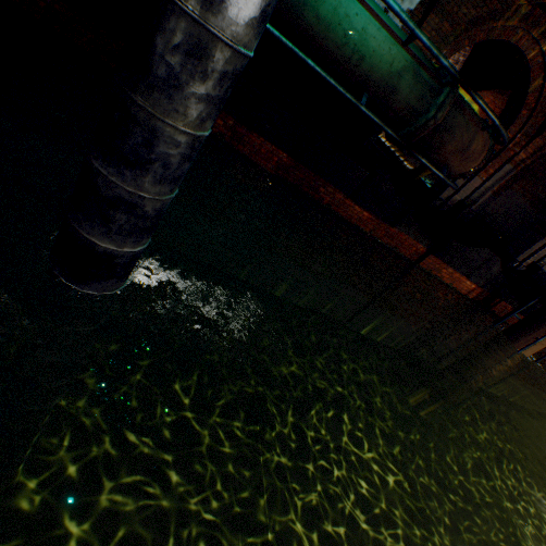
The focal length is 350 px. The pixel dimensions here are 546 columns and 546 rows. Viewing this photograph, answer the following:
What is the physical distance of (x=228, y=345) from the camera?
29.4ft

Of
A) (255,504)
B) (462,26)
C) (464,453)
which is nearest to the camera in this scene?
(255,504)

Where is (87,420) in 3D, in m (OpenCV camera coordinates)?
(-3.31, 2.64, 5.85)

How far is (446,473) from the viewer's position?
11497mm

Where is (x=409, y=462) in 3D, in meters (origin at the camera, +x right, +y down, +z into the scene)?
(4.16, 5.85, 10.55)

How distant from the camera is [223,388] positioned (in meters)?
8.11

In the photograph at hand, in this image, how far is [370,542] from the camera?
7717mm

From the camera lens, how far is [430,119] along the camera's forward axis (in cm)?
573

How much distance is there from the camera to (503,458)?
47.4ft

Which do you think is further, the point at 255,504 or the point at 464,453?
the point at 464,453

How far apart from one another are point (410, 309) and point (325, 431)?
16.5 feet

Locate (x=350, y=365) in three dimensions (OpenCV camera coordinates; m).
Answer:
(2.54, 3.11, 11.47)

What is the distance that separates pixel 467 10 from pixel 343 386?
32.4ft

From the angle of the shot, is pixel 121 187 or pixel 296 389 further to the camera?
pixel 296 389

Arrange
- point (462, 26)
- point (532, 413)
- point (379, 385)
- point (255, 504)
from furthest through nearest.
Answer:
point (532, 413), point (379, 385), point (462, 26), point (255, 504)

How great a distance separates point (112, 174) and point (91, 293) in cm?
104

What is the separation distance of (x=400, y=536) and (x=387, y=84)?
9805 millimetres

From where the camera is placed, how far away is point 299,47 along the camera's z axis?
5.23 metres

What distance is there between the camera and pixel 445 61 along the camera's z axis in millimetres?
5287

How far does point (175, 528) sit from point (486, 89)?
17.5 metres

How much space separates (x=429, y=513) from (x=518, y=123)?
11284mm

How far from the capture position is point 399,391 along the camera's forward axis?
12.6 meters

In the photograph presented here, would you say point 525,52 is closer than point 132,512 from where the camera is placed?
No
